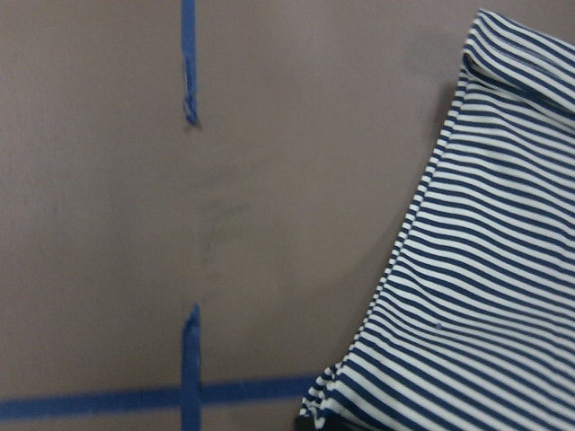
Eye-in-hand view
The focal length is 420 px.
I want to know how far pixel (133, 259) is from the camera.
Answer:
roughly 23.1 centimeters
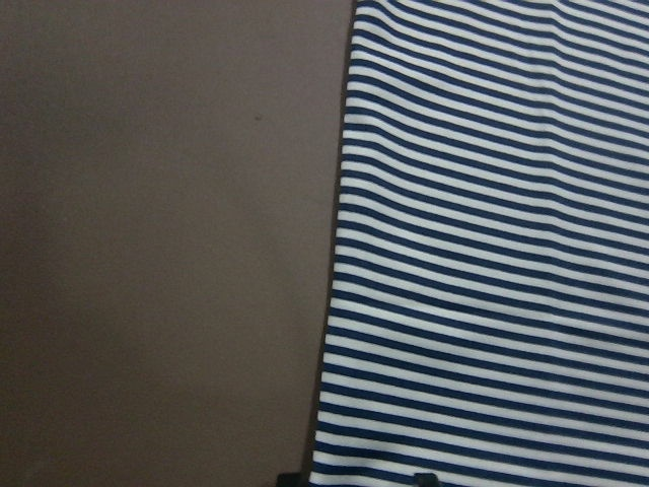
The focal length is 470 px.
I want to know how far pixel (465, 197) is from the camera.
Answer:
roughly 18.5 centimeters
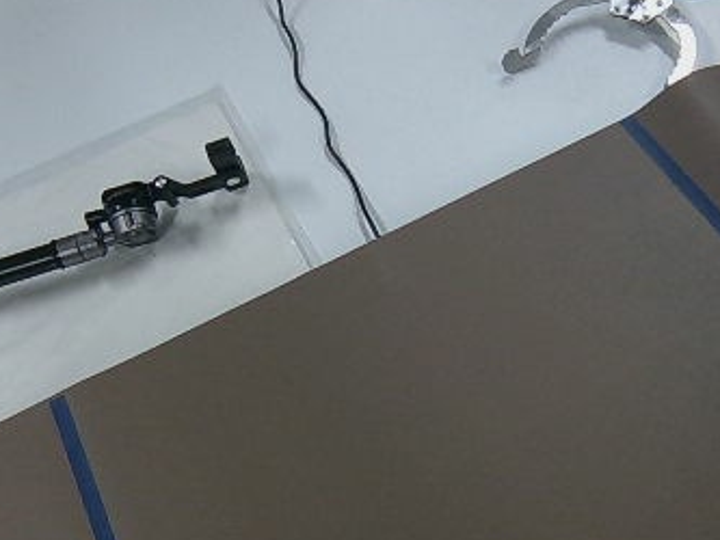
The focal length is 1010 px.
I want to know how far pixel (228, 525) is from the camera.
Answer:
roughly 54.5 centimeters
